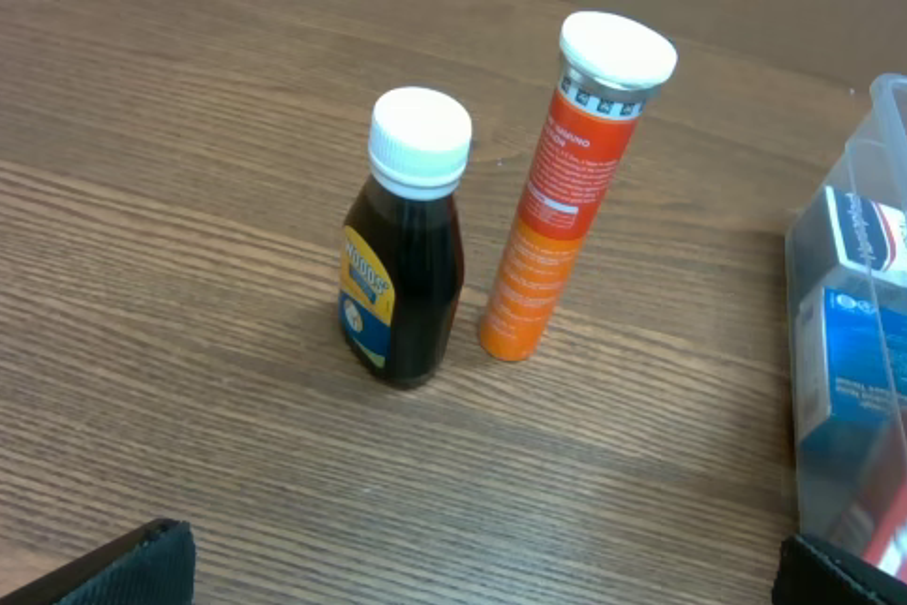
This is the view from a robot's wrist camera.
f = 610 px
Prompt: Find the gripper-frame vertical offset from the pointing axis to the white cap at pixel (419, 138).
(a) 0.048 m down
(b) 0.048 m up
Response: b

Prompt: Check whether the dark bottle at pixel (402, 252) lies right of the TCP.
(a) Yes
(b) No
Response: b

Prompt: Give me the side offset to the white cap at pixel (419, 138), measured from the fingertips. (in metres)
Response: 0.017 m to the left

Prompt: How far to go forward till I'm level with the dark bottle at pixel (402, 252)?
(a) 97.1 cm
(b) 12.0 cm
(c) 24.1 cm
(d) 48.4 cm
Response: b

